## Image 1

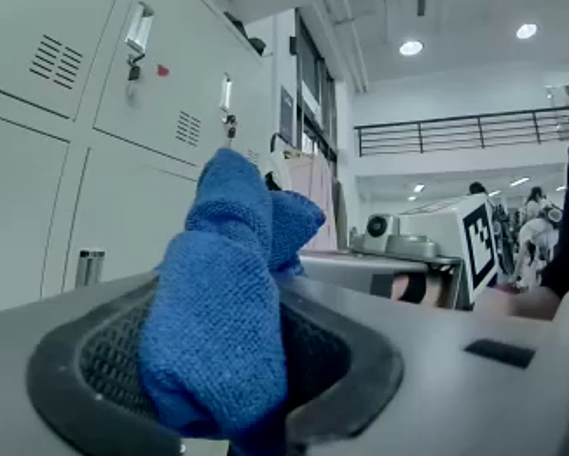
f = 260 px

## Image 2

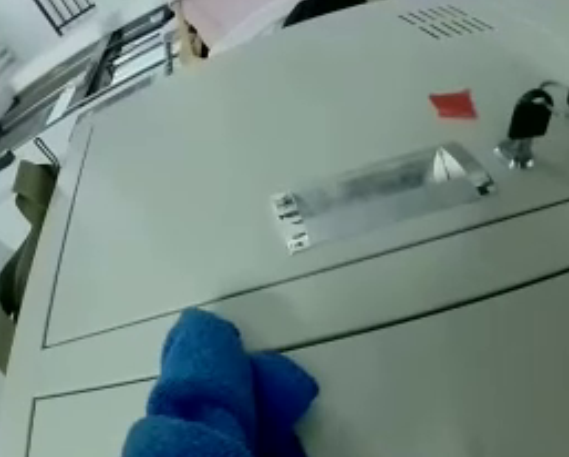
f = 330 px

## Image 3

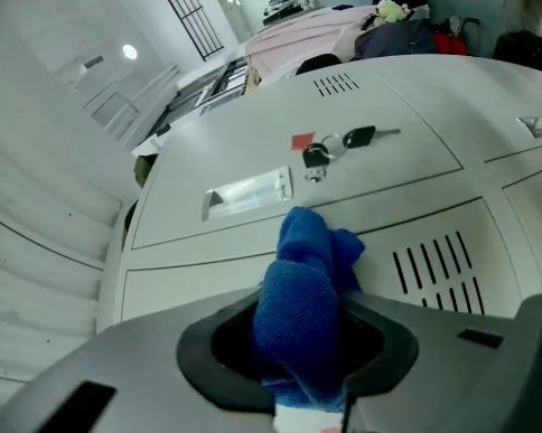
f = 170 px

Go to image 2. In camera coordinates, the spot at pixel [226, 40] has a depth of 0.84 metres.
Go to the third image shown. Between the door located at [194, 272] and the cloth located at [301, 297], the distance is 0.13 metres.
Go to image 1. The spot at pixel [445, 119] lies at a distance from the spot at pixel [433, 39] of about 1.81 metres.
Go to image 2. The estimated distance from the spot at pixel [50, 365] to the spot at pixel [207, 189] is 0.14 metres.
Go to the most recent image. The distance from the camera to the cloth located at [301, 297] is 0.07 metres.
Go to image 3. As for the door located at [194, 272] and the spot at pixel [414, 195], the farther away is the door located at [194, 272].
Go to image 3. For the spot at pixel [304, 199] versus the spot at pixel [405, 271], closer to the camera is the spot at pixel [405, 271].
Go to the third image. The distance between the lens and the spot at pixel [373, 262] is 0.11 metres.
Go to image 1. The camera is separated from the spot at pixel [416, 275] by 0.17 metres.
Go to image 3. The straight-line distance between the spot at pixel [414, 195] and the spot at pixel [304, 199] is 0.10 metres.
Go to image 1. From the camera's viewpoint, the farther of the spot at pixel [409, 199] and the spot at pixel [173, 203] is the spot at pixel [409, 199].
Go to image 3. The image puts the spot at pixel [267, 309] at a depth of 0.07 metres.
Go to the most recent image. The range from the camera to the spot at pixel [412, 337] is 0.04 metres.
